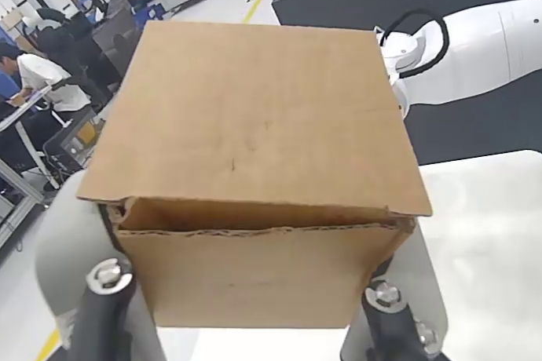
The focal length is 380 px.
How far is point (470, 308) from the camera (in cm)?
52.1
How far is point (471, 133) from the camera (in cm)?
129.3
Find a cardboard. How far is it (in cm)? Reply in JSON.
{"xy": [254, 165], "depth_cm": 9.5}
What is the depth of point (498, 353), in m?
0.467
